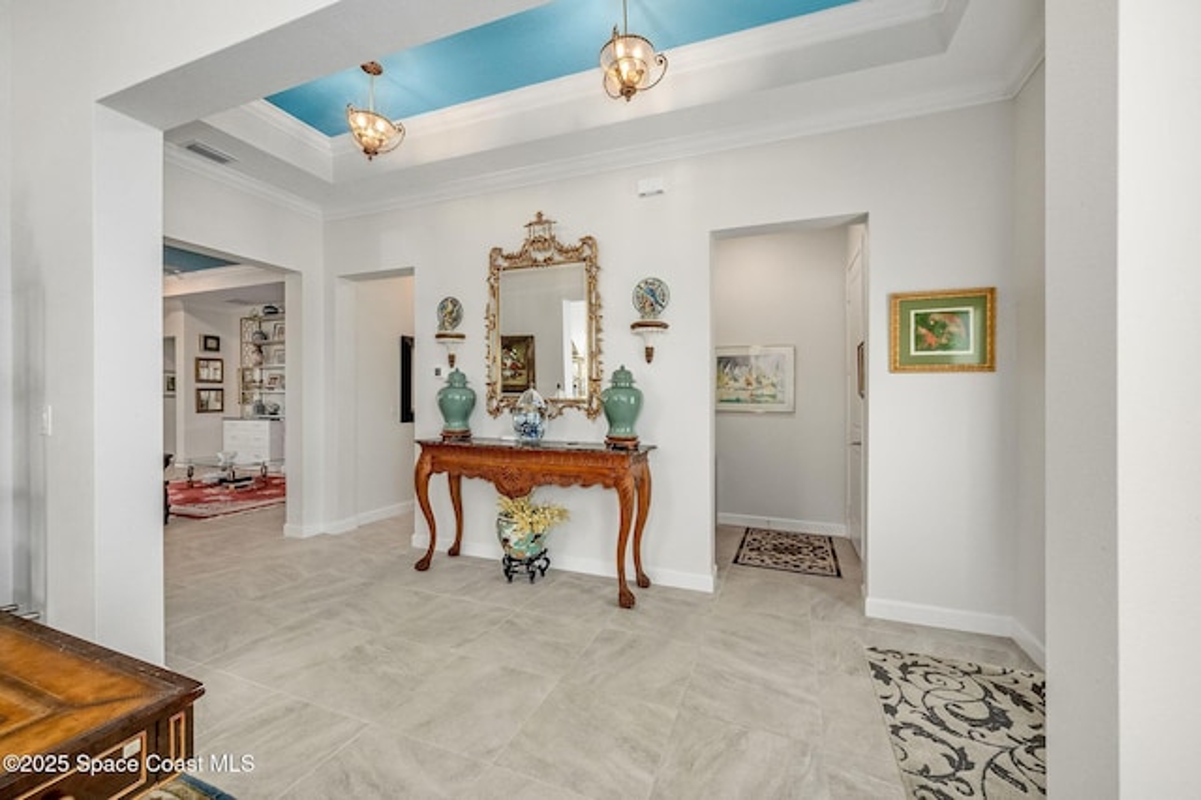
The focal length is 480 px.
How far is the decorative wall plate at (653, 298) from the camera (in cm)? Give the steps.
Edges: (651, 276), (651, 320)
Actual span ≈ 29.3 cm
Span in the image = 320 - 276 = 44 px
Distance = focal length * actual span / span in the image = 480 * 29.3 / 44 = 319.6 cm
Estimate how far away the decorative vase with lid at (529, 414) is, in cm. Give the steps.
Edges: (532, 386), (532, 442)
Actual span ≈ 40.0 cm
Span in the image = 442 - 386 = 56 px
Distance = focal length * actual span / span in the image = 480 * 40.0 / 56 = 342.9 cm
